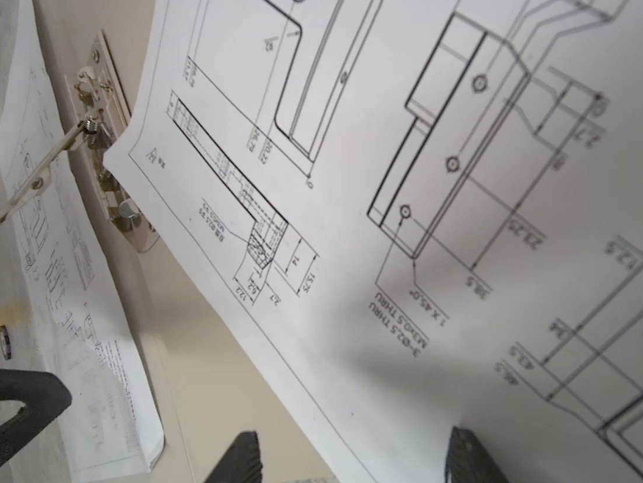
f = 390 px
[INFO] farther of pixel <335, 311> and pixel <599, 254>: pixel <335, 311>
[INFO] farther of pixel <532, 21> and pixel <418, 342>: pixel <418, 342>
[INFO] farther of pixel <426, 455> and pixel <633, 384>: pixel <426, 455>
[INFO] dist pixel <633, 384> to pixel <532, 21>: 0.06m
[INFO] pixel <350, 127> z distance from camera: 0.10m
[INFO] range pixel <599, 254> to pixel <418, 342>: 0.05m
